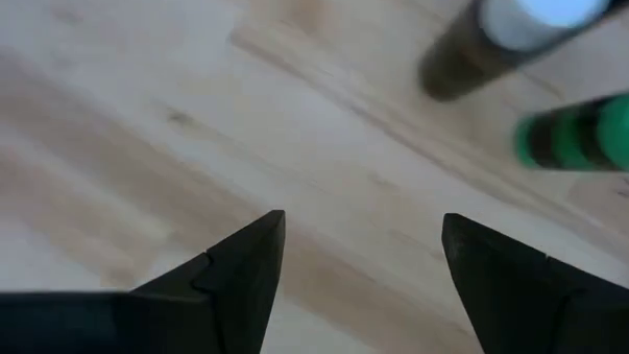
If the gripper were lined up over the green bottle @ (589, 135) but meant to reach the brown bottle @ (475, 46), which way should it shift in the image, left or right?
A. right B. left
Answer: B. left
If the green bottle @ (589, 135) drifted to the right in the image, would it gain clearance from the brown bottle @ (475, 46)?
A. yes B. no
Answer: A. yes
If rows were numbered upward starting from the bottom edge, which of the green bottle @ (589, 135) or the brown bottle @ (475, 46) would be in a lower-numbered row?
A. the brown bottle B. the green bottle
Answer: B. the green bottle
